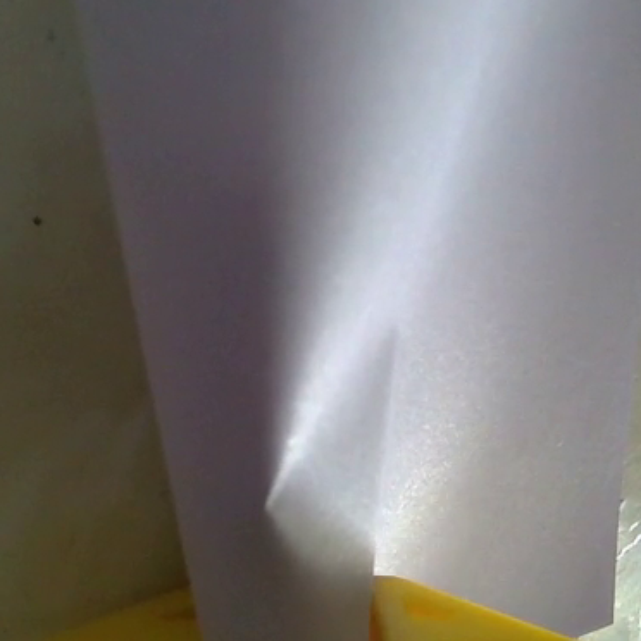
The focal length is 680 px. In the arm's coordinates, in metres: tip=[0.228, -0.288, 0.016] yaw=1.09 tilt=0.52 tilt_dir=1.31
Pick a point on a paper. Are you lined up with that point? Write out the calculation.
Paper: at (379, 147)
Spot straight below the gripper: (296, 593)
Error right in the picture ~ 0.010 m
Error up in the picture ~ 0.061 m
Picture right, in the arm's axes = (cos(yaw), sin(yaw)) = (cos(1.09), sin(1.09)) = (0.462, 0.887)
Picture up, in the arm's axes = (-sin(yaw), cos(yaw)) = (-0.887, 0.462)
Move = error right * picture right + error up * picture up = 0.010 * (0.462, 0.887) + 0.061 * (-0.887, 0.462) = (-0.049, 0.037) m
Goal = tip + move = (0.228, -0.288) + (-0.049, 0.037) = (0.179, -0.251) m
Length of the move = sqrt((-0.049)**2 + 0.037**2) = 0.061 m
Lined up (within 0.02 m)? 0.061 >= 0.02, so no
